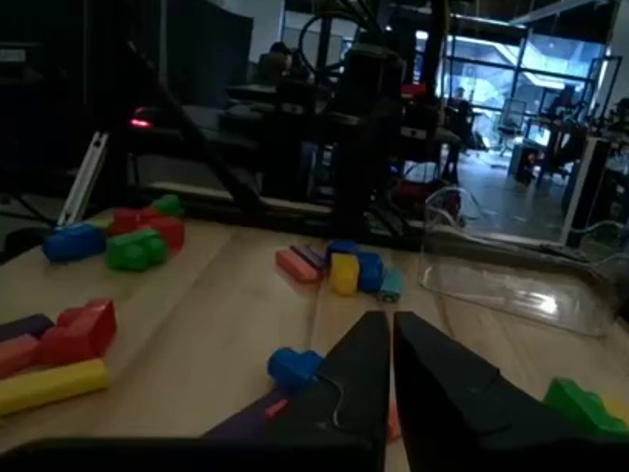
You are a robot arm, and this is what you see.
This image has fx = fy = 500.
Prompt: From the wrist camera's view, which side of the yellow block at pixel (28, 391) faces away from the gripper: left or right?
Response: Left

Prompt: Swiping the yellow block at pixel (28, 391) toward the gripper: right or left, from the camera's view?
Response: Right

